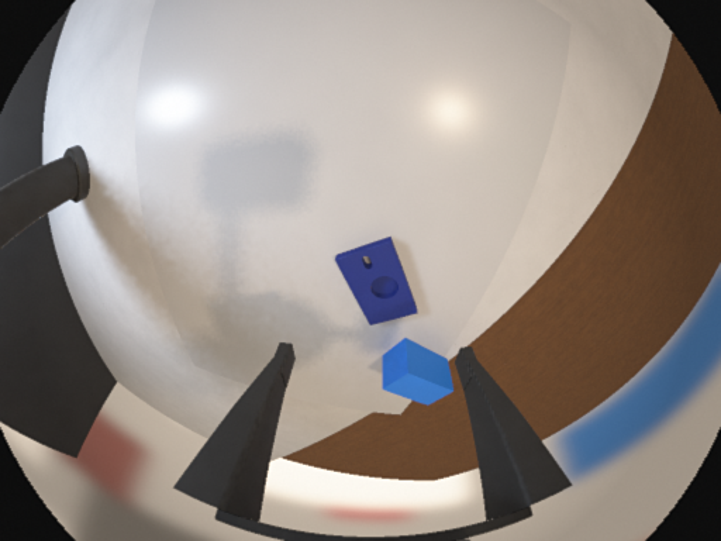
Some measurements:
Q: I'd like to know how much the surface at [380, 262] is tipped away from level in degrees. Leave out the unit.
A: 1
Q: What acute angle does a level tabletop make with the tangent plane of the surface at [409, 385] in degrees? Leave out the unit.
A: 0
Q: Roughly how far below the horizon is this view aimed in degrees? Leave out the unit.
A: 57
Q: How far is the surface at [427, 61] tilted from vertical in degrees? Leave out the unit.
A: 90
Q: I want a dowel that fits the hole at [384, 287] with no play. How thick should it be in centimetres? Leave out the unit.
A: 2.6
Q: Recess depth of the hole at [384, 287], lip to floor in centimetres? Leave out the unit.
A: 0.7
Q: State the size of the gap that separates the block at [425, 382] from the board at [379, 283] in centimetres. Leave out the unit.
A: 4.1
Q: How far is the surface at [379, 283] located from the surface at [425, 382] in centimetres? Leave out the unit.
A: 12.3
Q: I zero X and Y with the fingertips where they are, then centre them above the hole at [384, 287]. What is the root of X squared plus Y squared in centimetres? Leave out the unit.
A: 1.1
